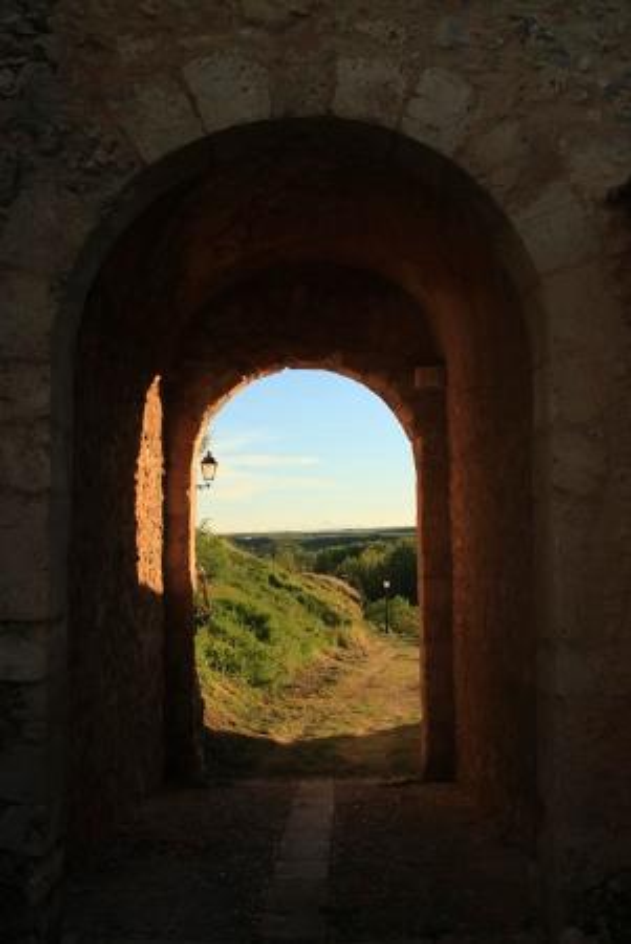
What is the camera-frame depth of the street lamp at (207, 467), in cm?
758.6
